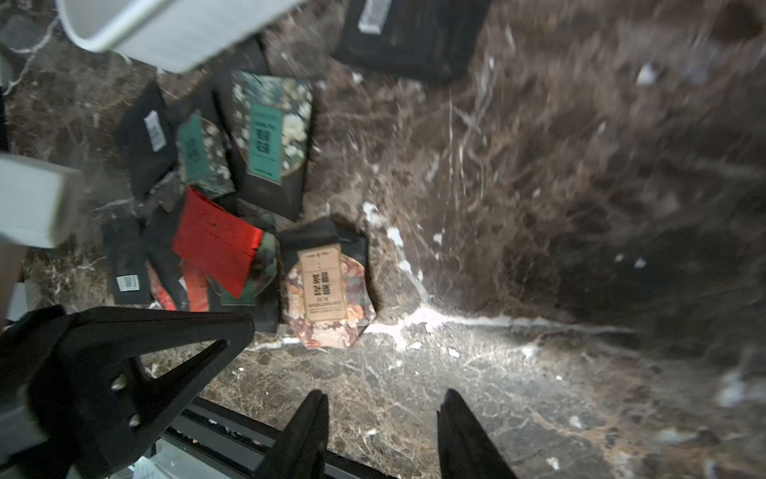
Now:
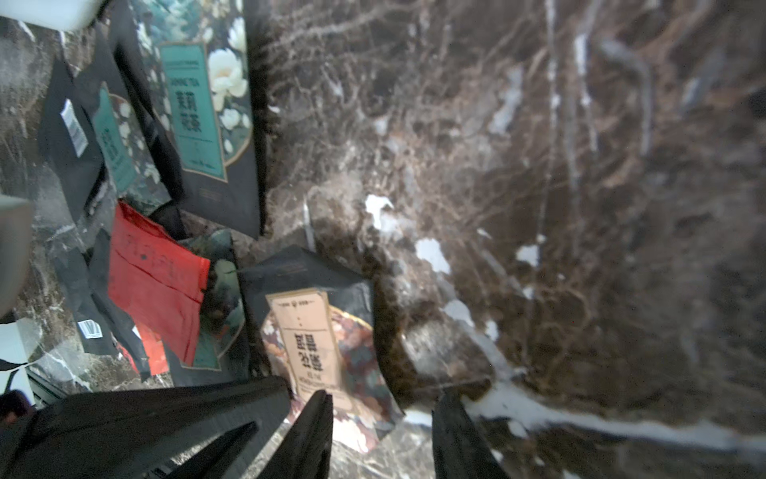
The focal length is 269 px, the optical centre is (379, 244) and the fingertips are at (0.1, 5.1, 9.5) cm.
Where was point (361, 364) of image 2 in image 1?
[355, 286]
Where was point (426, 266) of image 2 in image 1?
[391, 242]
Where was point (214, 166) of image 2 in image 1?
[273, 175]
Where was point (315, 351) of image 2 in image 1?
[327, 281]
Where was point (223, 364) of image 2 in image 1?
[256, 301]
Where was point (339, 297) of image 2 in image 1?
[348, 247]
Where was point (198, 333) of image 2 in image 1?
[246, 277]
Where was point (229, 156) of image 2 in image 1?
[285, 170]
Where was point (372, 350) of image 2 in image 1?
[362, 278]
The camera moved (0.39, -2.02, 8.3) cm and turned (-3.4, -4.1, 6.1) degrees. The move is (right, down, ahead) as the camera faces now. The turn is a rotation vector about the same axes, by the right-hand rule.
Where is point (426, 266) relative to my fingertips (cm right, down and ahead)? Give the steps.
Match in image 1: (391, 242)
Lens distortion: small
Corrected for the turn = (391, 242) rotated by (3.4, 4.1, -6.1) degrees = (409, 224)
Parallax in y = 224 − 266 = -42 px
Pixels from centre = 224 − 244 = -20 px
Depth = (focal length × move down − pixels from centre × move ahead) / parallax = (269 × (-2.02) − (-20) × 8.3) / (-42) = (-543.38 − (-166)) / (-42) = -377.38 / (-42) = 9.0 cm
Right of the camera = (x − centre x) × depth / focal length = (426 − 379) × 9.0 / 269 = 1.6 cm
Down from the camera = (y − centre y) × depth / focal length = (266 − 244) × 9.0 / 269 = 0.7 cm
From the fingertips = (right, down, depth) − fingertips = (1.6, 0.7, 9.0) − (0.1, 5.1, 9.5) = (1.5, -4.4, -0.5) cm
Between the fingers? no
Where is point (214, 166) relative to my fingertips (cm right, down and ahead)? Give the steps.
Match in image 1: (273, 175)
Lens distortion: small
Corrected for the turn = (273, 175) rotated by (3.4, 4.1, -6.1) degrees = (286, 170)
Parallax in x = 286 − 214 = 72 px
Pixels from centre = 286 − 379 = -93 px
Depth = (focal length × move right − pixels from centre × move ahead) / parallax = (269 × 0.39 − (-93) × 8.3) / 72 = (104.91 − (-771.9)) / 72 = 876.81 / 72 = 12.2 cm
Right of the camera ≈ -7.5 cm
Down from the camera ≈ -3.3 cm
From the fingertips = (right, down, depth) − fingertips = (-7.5, -3.3, 12.2) − (0.1, 5.1, 9.5) = (-7.6, -8.4, 2.7) cm
Between the fingers? no
